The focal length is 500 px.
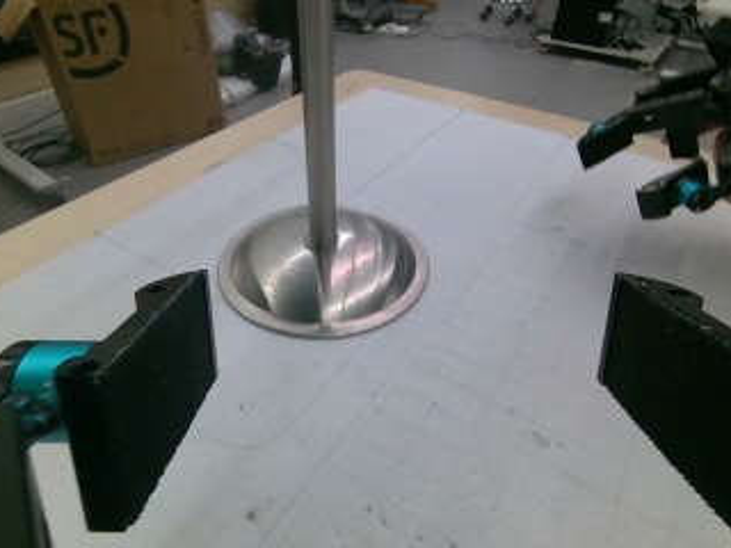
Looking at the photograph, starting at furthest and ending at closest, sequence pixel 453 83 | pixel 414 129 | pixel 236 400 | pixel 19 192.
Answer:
pixel 453 83
pixel 19 192
pixel 414 129
pixel 236 400

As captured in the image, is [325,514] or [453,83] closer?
[325,514]

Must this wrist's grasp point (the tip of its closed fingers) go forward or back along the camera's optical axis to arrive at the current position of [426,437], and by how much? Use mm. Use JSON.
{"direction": "forward", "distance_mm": 137}

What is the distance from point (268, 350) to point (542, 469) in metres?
0.16

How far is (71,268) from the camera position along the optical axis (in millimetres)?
339

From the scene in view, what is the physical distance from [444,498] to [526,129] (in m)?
0.45

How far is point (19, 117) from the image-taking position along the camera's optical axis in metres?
1.97

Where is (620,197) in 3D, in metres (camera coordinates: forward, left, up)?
(0.446, -0.228, 0.069)

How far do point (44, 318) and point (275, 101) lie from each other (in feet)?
6.91

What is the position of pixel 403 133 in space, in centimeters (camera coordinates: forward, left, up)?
(53.3, -4.0, 15.1)

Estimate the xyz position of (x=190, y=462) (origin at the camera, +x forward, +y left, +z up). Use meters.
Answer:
(0.233, 0.083, -0.089)

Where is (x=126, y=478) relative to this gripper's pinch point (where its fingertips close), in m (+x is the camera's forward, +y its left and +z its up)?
(-0.045, 0.042, -0.022)

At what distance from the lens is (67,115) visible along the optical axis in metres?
1.66

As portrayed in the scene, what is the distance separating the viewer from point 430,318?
31.6 cm

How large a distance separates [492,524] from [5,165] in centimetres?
186.0

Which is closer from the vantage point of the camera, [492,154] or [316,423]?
[316,423]

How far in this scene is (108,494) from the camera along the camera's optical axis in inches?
2.60

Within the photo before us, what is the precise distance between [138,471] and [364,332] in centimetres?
23.6

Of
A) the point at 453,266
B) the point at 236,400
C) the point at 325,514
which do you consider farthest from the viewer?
the point at 453,266

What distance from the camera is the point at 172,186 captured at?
1.467ft

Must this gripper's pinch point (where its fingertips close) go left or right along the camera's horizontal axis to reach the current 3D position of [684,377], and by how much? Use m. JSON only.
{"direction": "right", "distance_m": 0.041}

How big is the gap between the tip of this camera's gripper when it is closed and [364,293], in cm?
21.3

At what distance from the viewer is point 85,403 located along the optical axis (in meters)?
0.06

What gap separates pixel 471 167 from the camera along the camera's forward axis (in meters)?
0.48

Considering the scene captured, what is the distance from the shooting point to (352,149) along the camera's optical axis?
0.50 m

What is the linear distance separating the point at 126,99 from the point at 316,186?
1.64 m
